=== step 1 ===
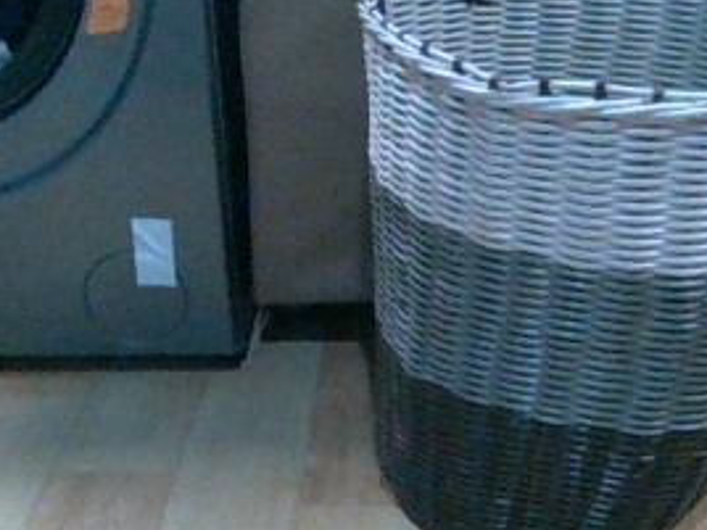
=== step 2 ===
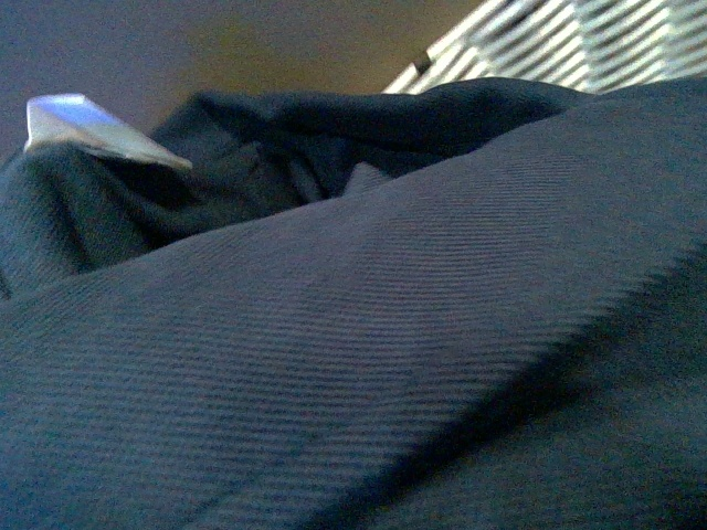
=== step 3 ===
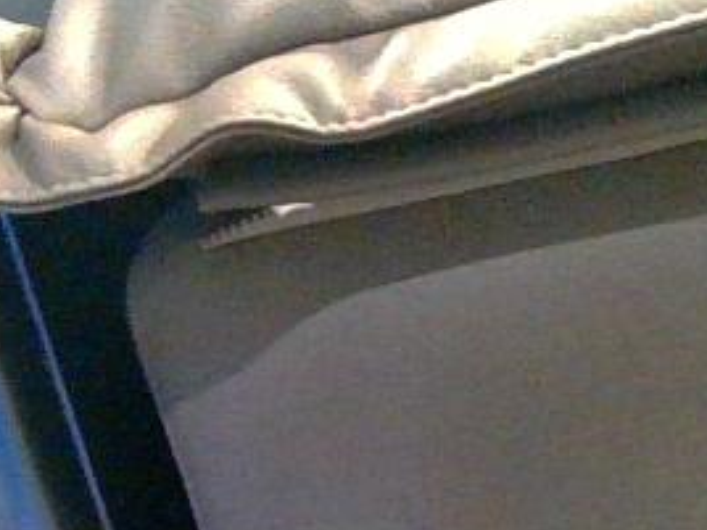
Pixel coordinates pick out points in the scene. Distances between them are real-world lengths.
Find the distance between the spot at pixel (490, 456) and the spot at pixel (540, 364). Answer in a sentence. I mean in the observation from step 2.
The distance is about 1.4 cm.
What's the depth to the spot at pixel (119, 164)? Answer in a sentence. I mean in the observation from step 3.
I'd say 24.6 cm.
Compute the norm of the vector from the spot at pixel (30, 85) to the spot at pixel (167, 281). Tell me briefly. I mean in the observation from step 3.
Best guess: 6.6 cm.
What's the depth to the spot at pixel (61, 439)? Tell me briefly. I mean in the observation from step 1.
About 105.7 cm.
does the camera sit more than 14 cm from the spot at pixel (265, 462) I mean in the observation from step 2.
Nope
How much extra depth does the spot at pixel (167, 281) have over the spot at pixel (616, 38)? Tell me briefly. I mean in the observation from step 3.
Roughly 7.0 cm farther from the camera.
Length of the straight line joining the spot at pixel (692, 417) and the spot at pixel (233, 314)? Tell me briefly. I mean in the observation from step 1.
roughly 51.4 cm
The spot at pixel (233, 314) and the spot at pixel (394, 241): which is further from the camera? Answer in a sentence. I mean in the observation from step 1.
The spot at pixel (233, 314) is more distant.
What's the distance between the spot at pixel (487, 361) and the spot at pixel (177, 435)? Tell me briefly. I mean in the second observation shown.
Roughly 4.4 cm.
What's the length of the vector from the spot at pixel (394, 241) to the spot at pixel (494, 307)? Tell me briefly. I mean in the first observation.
Looks like 10.0 cm.
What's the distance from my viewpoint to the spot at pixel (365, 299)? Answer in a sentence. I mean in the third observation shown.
It's about 28.5 cm away.
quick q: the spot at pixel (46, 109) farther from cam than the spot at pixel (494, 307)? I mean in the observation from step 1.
Yep
